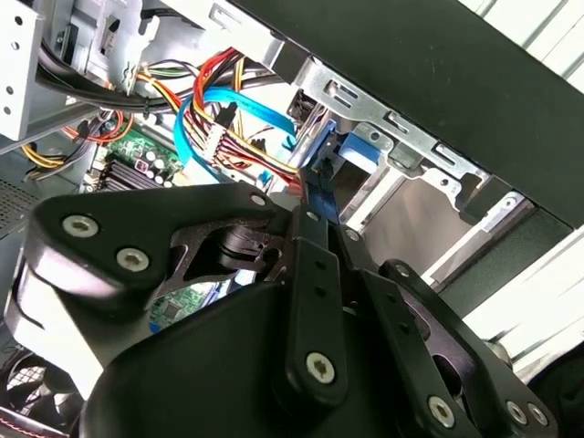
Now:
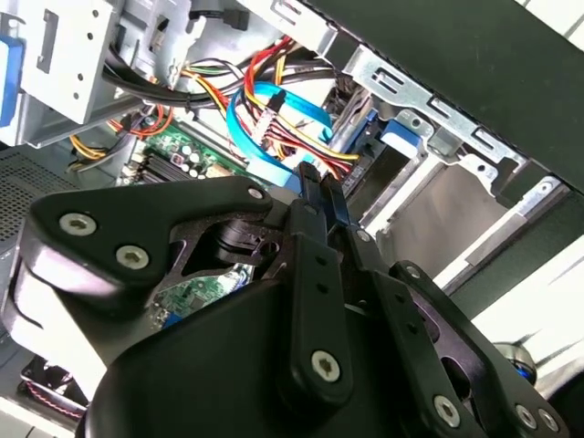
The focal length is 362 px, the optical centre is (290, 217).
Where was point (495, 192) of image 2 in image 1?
[459, 207]
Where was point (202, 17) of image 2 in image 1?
[155, 17]
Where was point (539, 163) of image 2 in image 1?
[501, 179]
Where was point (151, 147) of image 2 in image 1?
[113, 153]
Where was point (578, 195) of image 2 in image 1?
[542, 212]
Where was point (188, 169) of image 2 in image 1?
[153, 175]
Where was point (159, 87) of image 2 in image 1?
[114, 92]
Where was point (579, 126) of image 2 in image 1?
[541, 141]
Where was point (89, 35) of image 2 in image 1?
[15, 44]
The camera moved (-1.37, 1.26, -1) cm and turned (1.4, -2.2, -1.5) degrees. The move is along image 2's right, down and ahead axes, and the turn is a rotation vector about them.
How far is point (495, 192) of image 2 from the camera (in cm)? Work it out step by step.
Same point in image 1: (459, 207)
Lens distortion: small
Without the rotation = (459, 207) rotated by (-1.4, 2.2, 1.5) degrees = (476, 220)
Parallax in y = 220 - 192 = 28 px
Pixels from centre = 220 - 217 = 3 px
Depth = (focal length * move down - pixels from centre * move ahead) / parallax = (362 * 1.26 - 3 * (-1)) / 28 = (456.12 - (-3)) / 28 = 459.12 / 28 = 16.4 cm
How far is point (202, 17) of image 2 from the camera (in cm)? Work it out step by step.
Same point in image 1: (155, 17)
Lens distortion: small
Without the rotation = (155, 17) rotated by (-1.4, 2.2, 1.5) degrees = (177, 28)
Parallax in x = 177 - 202 = -25 px
Pixels from centre = 177 - 290 = -113 px
Depth = (focal length * move right - pixels from centre * move ahead) / parallax = (362 * (-1.37) - (-113) * (-1)) / (-25) = (-495.94 - 113) / (-25) = -608.94 / (-25) = 24.4 cm
